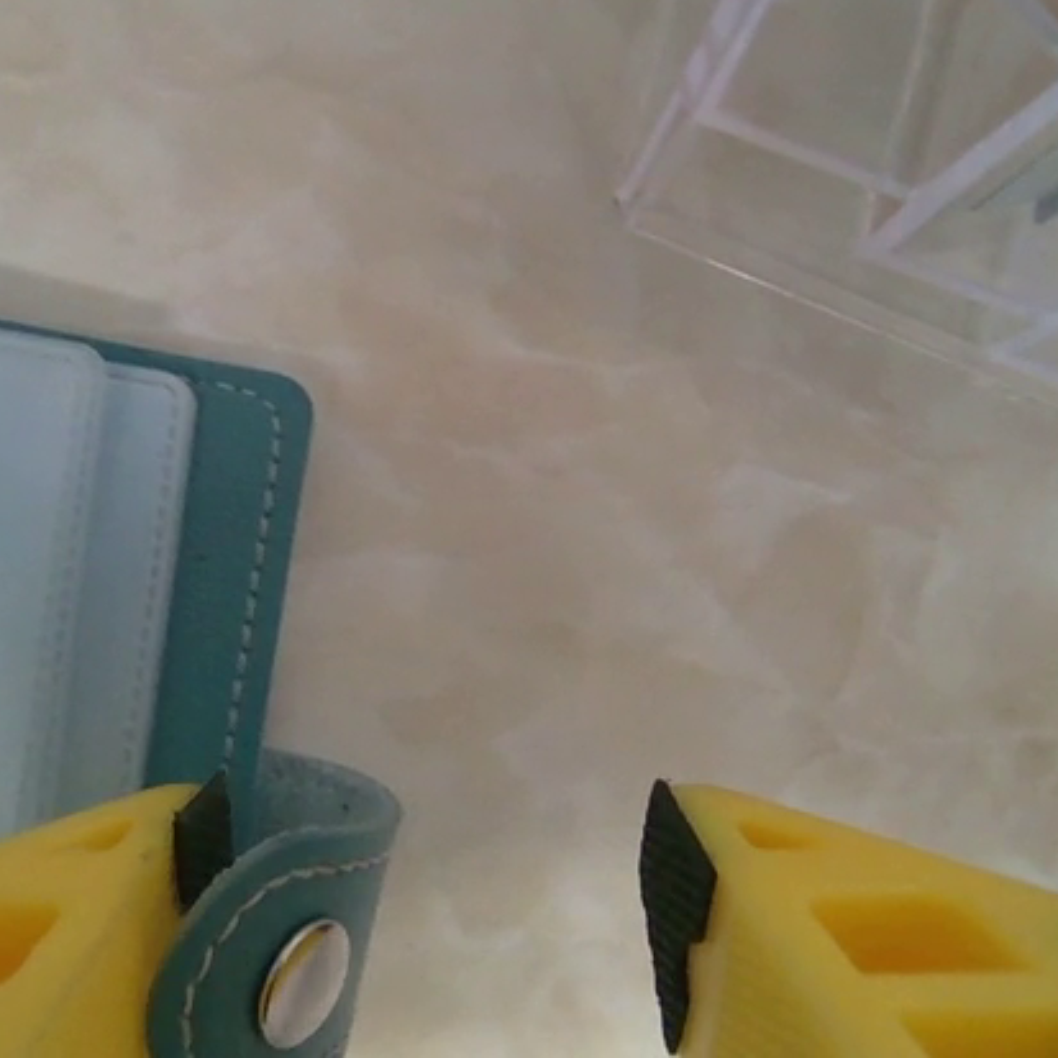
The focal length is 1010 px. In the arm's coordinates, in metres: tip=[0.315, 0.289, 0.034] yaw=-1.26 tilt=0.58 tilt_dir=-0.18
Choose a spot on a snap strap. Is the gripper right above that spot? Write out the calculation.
Snap strap: at (280, 931)
Where the gripper would land: (370, 767)
Offset right in the picture: about -0.016 m
Offset up in the picture: about -0.003 m
Picture right, in the arm's axes = (cos(yaw), sin(yaw)) = (cos(-1.26), sin(-1.26)) = (0.306, -0.952)
Picture up, in the arm's axes = (-sin(yaw), cos(yaw)) = (0.952, 0.306)
Move = offset right * picture right + offset up * picture up = -0.016 * (0.306, -0.952) + (-0.003) * (0.952, 0.306) = (-0.008, 0.014) m
Target = tip + move = (0.315, 0.289) + (-0.008, 0.014) = (0.307, 0.303) m
Distance to move = sqrt((-0.008)^2 + 0.014^2) = 0.016 m
Lined up (within 0.02 m)? 0.016 < 0.02, so yes
